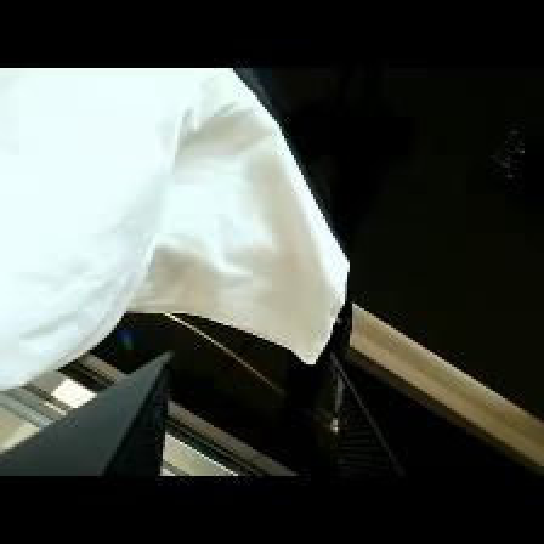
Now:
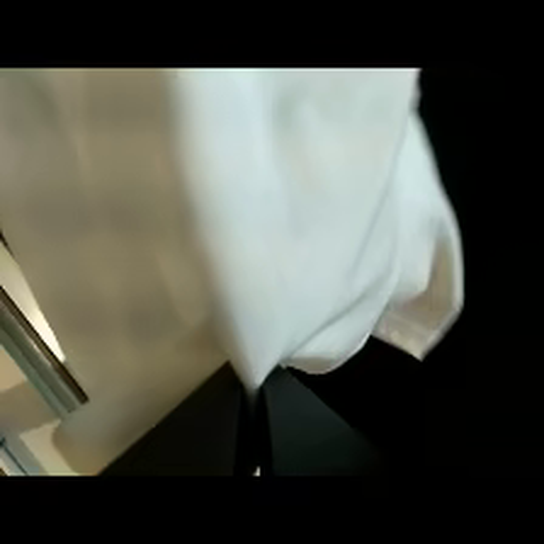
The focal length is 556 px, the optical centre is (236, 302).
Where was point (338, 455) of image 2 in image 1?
on the gripper
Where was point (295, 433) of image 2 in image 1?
on the gripper
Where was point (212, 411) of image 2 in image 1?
on the gripper
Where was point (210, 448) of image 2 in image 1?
on the gripper
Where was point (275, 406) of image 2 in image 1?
on the gripper
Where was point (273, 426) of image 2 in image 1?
on the gripper
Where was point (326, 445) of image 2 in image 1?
on the gripper
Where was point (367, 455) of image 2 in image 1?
on the gripper
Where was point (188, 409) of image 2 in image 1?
on the gripper
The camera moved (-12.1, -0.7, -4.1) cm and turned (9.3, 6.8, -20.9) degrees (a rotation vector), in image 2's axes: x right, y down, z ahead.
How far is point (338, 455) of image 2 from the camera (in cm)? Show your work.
Match in image 1: it moves with the camera, so can't triangulate
Estimated depth ≈ 10.6 cm
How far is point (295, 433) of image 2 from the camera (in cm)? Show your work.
Match in image 1: it moves with the camera, so can't triangulate
Estimated depth ≈ 11.6 cm
